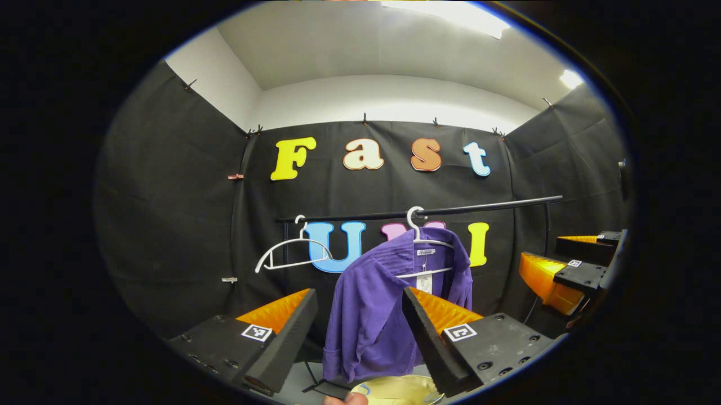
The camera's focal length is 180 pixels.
Query: How far back from the lens is pixel (366,132)?
Result: About 43.4 inches.
Query: Give me the direct distance from pixel (237,202) to pixel (467,104).
Result: About 93.9 inches.
Query: Pixel (382,118) is how far from the camera?
Result: About 44.9 inches.
Query: How much distance separates the camera from pixel (237,202)?
Result: About 38.6 inches.
Query: How far away does pixel (290,212) sit from the point where this was shot?
Result: About 39.7 inches.
Query: Report the depth value at pixel (467,104).
Result: About 55.5 inches.
Query: Would you say pixel (356,279) or pixel (249,259) is farther from the camera?
Result: Pixel (249,259).
Query: What's the distance between pixel (356,279) and pixel (382,118)?
Result: About 47.0 inches.
